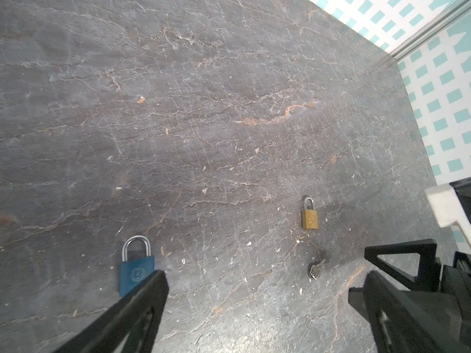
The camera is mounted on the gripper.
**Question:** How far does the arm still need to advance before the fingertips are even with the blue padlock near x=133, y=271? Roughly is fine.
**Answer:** The forward distance from the fingertips along the gripper's axis to the blue padlock near x=133, y=271 is 5 cm.

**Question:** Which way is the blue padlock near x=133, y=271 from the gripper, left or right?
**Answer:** To center on the blue padlock near x=133, y=271, the arm must translate left.

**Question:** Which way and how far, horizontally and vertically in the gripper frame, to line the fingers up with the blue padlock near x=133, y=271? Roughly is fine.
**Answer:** To center the blue padlock near x=133, y=271 on the tool axis, the gripper moves 11 cm left and 5 cm down.

